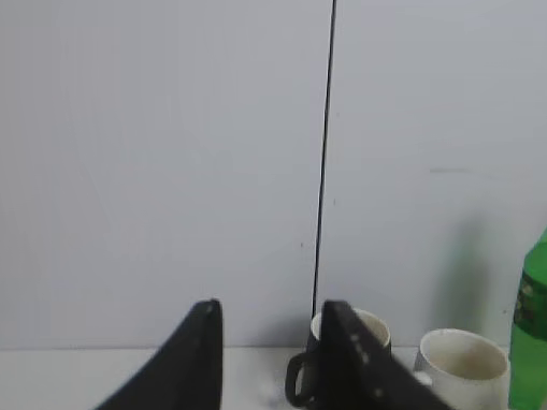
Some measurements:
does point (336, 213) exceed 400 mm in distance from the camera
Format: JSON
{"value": true}

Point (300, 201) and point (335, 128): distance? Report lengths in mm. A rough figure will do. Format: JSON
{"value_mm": 91}

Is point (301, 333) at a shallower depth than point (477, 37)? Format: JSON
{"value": false}

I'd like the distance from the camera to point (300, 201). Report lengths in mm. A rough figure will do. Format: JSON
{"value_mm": 602}

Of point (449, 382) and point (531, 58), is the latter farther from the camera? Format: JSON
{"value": true}

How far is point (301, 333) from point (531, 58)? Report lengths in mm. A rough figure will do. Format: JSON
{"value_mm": 404}

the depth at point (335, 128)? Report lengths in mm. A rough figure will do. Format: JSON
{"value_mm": 575}

